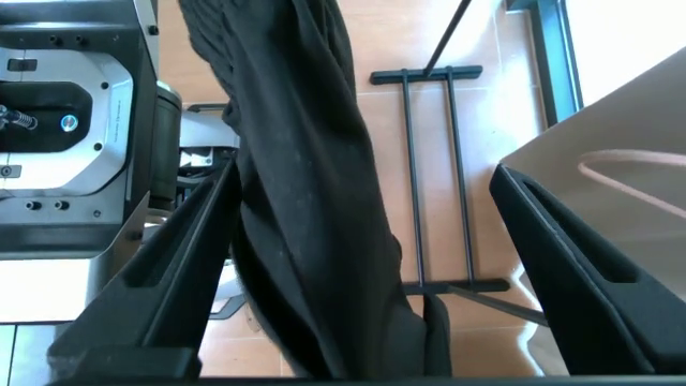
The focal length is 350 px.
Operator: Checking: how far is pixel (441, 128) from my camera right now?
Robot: 48.1 in
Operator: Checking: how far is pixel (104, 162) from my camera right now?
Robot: 13.0 in
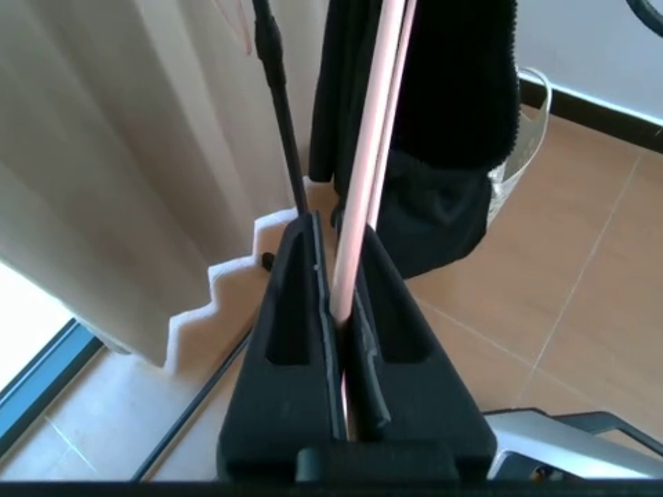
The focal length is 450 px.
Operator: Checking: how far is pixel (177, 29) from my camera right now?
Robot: 29.6 in
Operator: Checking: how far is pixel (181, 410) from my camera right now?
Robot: 43.2 in
